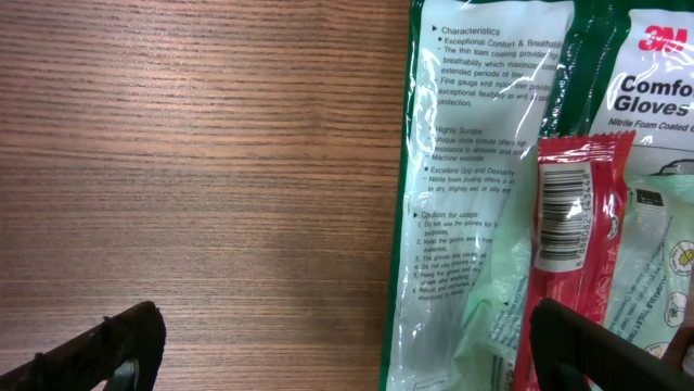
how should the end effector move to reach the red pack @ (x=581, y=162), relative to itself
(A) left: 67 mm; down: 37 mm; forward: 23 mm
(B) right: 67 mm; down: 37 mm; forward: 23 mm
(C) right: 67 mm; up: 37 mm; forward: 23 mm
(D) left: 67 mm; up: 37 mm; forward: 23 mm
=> C
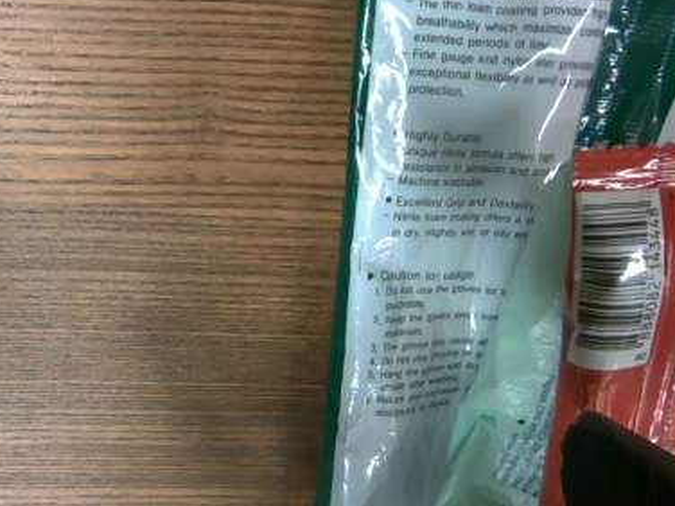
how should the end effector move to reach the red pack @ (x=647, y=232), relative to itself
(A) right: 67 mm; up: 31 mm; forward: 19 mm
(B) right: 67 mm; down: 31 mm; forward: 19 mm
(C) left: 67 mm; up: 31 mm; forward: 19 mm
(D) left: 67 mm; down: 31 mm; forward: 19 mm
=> A
